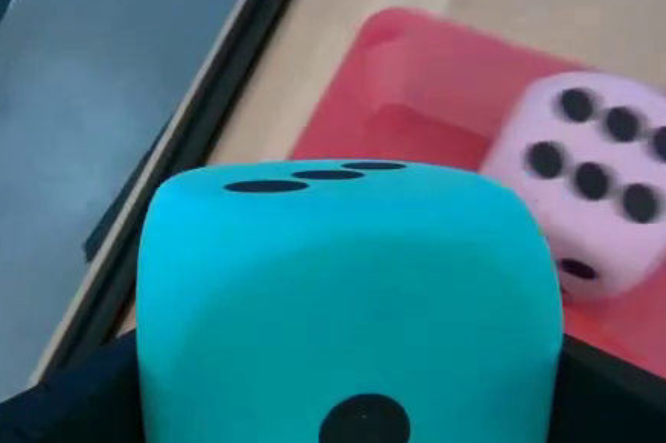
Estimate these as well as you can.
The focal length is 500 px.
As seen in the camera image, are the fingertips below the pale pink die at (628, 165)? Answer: Yes.
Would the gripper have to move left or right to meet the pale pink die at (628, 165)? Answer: Right, no doubt.
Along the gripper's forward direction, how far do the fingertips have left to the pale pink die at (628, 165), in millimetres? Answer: 108 millimetres more.
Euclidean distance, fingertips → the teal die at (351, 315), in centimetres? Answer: 3.6 centimetres.
